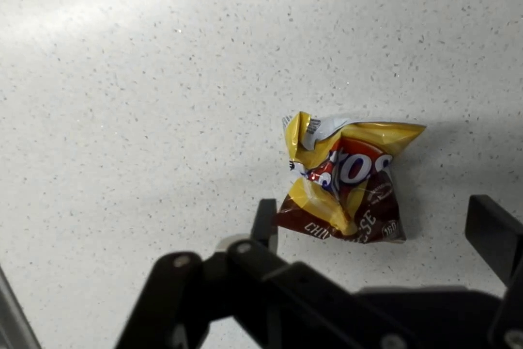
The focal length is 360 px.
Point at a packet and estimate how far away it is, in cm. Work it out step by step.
Position in the image: (343, 184)
Opposite edges: (343, 239), (355, 122)
Apparent span = √((355 − 343)² + (239 − 122)²) = 118 px
Actual span ≈ 8.4 cm
Depth = focal length × actual span ÷ apparent span = 360 × 8.4 ÷ 118 = 25.6 cm
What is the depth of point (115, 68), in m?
0.284
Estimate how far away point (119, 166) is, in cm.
31.0
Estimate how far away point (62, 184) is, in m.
0.322
